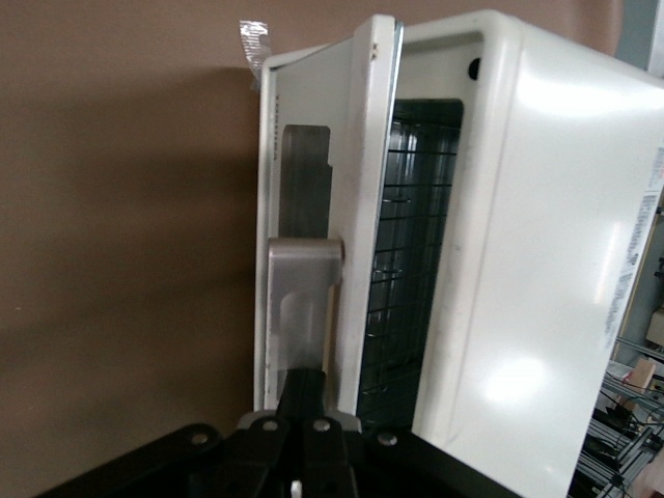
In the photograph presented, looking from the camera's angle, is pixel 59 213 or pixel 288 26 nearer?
pixel 59 213

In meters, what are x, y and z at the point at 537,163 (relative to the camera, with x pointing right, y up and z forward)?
(0.081, 0.035, 0.159)

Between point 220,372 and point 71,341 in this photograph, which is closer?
point 71,341

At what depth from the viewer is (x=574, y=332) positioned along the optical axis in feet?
0.76

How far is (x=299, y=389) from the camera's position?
0.427 ft

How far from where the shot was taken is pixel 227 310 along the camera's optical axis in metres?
0.33

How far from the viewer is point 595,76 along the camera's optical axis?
0.17 metres

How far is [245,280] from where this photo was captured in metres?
0.33

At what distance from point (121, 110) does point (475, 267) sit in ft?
0.75

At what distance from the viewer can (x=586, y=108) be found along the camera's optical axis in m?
0.17

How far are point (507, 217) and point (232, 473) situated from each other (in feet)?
0.43

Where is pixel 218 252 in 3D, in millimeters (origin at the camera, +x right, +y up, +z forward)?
(-92, -2, 310)

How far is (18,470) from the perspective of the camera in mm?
264

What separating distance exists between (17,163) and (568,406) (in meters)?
0.37

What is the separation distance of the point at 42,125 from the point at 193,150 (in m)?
0.09

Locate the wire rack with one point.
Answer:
(415, 259)

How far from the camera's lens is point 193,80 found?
10.56 inches

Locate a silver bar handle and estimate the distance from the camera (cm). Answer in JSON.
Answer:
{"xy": [303, 301], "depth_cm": 14.0}
